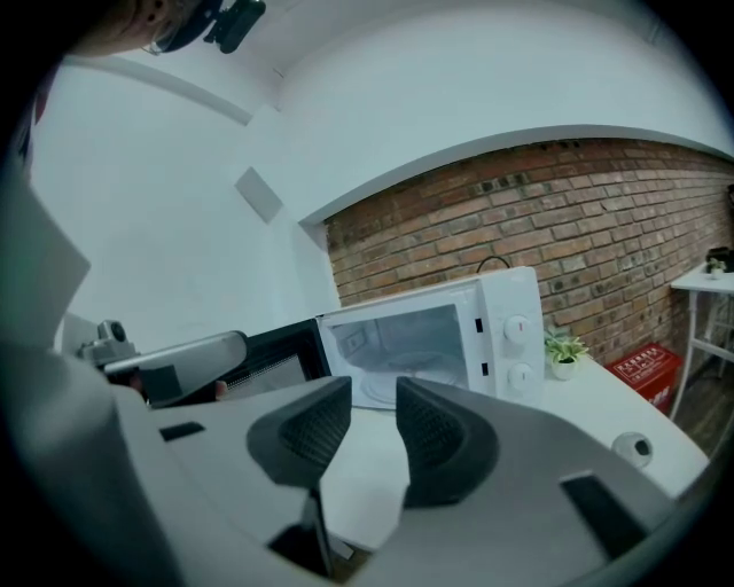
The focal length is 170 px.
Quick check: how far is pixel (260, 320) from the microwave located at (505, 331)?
728 mm
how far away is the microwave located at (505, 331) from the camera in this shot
204 mm
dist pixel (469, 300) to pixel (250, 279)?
719 mm
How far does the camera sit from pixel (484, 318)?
234 mm
